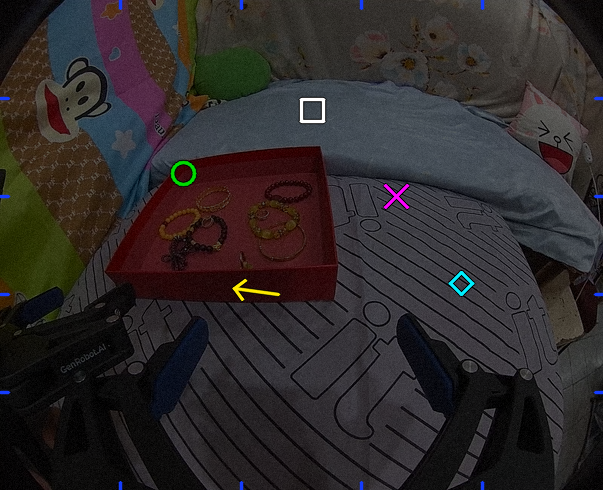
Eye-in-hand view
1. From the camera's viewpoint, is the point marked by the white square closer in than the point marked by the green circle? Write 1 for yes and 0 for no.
0
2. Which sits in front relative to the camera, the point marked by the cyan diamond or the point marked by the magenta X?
The point marked by the cyan diamond is closest.
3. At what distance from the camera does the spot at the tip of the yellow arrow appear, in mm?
It's about 193mm away.
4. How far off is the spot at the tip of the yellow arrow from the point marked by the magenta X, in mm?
Just about 255mm.
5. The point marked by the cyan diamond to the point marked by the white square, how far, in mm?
roughly 539mm
